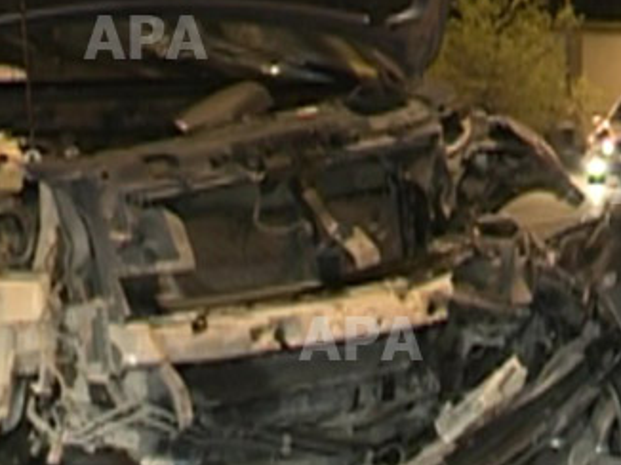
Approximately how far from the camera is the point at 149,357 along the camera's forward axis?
592 cm

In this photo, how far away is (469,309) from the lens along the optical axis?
641cm

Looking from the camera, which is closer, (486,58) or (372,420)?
(372,420)

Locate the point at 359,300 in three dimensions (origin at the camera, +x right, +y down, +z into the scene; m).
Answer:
(0.14, 0.19, 6.24)

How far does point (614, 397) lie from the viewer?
6.09 metres

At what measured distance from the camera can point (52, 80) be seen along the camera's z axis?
7.30 metres

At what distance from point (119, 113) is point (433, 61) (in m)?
1.08

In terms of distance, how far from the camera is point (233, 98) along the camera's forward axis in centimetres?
703

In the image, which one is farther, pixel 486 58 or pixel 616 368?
pixel 486 58

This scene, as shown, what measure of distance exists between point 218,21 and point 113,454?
181cm

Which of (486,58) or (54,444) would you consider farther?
(486,58)

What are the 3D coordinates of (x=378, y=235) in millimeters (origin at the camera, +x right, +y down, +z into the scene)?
(206, 9, 6660)

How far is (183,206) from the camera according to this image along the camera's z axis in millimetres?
6321

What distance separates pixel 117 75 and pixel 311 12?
28.1 inches

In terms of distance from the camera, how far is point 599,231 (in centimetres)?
616

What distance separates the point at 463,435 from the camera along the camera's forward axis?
6254 mm

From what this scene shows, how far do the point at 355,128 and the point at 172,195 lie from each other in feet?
2.28

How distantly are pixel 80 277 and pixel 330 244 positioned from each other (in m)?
0.82

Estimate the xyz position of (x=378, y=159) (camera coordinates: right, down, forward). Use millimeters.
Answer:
(208, -226, 6703)

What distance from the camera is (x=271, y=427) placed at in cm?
627

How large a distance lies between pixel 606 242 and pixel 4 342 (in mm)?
1706
